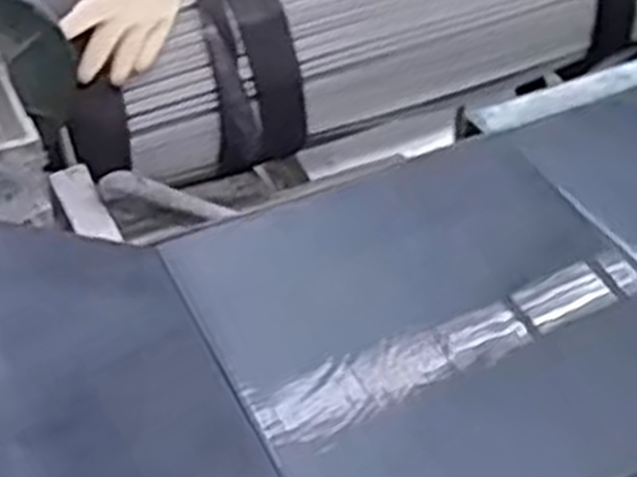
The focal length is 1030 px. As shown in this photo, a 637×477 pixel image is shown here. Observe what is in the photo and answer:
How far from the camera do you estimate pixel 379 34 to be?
3.587 feet

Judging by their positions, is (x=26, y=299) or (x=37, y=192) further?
(x=37, y=192)

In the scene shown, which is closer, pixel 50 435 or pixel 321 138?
pixel 50 435

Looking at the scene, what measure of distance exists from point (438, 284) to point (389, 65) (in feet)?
1.253

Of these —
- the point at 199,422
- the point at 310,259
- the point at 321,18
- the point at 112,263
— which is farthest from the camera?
the point at 321,18

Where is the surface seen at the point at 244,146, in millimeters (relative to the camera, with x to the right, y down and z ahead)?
(-79, -98, 1104)

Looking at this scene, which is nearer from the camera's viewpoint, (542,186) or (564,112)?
(542,186)

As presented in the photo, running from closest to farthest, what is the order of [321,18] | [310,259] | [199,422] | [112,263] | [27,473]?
[27,473]
[199,422]
[112,263]
[310,259]
[321,18]

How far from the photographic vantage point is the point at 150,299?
2.325 feet

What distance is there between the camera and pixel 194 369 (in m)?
0.668

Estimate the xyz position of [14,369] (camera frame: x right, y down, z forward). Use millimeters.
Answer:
(-172, 74, 570)

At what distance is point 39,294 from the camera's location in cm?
64.0

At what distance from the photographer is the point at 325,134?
1167mm

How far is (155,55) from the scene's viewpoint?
1047 millimetres

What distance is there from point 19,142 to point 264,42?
1.242ft

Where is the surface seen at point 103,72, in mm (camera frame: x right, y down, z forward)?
(-217, -167, 1039)

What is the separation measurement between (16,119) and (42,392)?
28.5 cm

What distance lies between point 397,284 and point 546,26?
0.474 metres

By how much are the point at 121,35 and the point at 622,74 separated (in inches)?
18.93

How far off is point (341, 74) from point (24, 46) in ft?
1.201

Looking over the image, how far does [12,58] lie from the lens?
0.842 meters

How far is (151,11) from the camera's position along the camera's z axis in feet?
3.492

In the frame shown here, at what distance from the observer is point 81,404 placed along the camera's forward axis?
576 mm
